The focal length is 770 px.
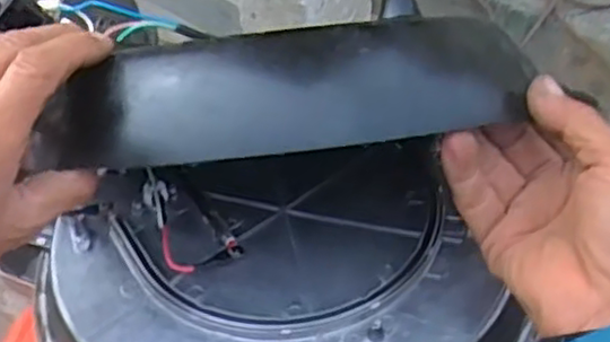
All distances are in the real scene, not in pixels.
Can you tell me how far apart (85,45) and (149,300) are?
0.15 meters

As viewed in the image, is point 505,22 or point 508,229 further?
point 505,22

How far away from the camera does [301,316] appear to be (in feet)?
1.36

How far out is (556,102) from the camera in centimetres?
36.5

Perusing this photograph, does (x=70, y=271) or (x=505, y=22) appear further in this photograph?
(x=505, y=22)

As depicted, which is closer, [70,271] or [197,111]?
[197,111]

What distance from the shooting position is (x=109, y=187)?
0.49m

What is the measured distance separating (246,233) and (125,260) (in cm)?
7.2

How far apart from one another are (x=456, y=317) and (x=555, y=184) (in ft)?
0.28

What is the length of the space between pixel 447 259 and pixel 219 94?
0.568ft

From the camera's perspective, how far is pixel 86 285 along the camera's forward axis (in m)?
0.44

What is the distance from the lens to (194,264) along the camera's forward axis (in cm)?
44.3

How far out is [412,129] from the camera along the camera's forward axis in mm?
338

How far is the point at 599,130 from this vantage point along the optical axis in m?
0.35

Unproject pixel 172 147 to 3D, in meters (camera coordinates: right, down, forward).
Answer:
(-0.059, -0.011, 0.345)

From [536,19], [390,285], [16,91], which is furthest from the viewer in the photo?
[536,19]

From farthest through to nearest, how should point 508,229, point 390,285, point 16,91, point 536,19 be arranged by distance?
point 536,19 → point 390,285 → point 508,229 → point 16,91

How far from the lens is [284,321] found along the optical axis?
1.355ft

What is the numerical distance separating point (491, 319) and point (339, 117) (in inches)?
5.88

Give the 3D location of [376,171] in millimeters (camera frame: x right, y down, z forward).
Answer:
(46, 0, 501)

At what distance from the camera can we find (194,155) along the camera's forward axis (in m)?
0.34

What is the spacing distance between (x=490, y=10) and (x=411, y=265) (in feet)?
3.37

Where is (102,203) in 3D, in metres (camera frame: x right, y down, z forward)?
(-0.126, 0.020, 0.480)
